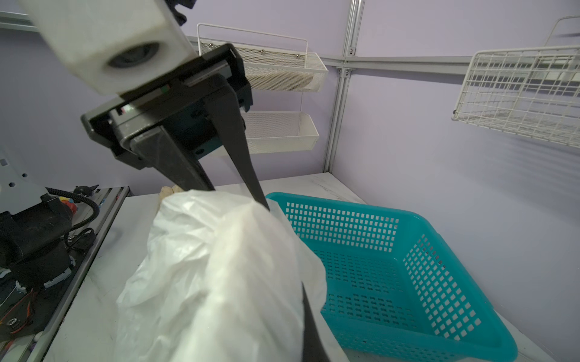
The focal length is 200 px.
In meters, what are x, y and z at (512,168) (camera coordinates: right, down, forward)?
(0.402, -0.010, 0.362)

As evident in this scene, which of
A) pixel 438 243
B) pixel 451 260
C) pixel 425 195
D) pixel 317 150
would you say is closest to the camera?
pixel 451 260

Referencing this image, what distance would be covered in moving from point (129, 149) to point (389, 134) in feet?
2.044

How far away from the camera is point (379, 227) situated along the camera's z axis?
0.457 m

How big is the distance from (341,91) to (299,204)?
483mm

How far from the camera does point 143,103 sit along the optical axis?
0.120 metres

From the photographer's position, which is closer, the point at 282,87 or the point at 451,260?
the point at 451,260

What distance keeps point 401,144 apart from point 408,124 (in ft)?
0.170

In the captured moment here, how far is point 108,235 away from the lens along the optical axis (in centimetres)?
46.6

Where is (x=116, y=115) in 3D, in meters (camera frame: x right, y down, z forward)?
(-0.099, -0.033, 0.119)

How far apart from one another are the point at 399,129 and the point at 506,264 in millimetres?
344

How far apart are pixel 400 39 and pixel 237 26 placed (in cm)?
44.0

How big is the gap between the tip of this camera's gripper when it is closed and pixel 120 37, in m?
0.104

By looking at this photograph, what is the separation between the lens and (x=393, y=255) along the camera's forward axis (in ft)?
1.514

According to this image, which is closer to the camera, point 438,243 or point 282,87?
point 438,243

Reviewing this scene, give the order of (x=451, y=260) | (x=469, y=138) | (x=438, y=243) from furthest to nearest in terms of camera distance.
(x=469, y=138)
(x=438, y=243)
(x=451, y=260)

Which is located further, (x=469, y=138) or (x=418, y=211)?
(x=418, y=211)

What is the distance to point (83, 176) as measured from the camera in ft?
1.928

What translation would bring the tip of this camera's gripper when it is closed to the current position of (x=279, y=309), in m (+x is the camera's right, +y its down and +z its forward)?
(-0.001, -0.009, -0.027)

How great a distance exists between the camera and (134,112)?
0.119 m

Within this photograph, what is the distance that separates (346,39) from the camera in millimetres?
688

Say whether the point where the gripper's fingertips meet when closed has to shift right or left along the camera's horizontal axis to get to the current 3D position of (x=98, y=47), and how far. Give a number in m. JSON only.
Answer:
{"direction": "left", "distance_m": 0.049}

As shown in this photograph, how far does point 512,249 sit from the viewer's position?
0.368 metres

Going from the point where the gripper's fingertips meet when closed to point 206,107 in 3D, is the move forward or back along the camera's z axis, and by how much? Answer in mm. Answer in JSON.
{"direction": "forward", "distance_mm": 31}

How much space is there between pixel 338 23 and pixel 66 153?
87.7cm

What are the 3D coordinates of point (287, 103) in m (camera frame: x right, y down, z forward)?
(0.004, -0.231, 0.707)

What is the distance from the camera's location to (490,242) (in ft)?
1.298
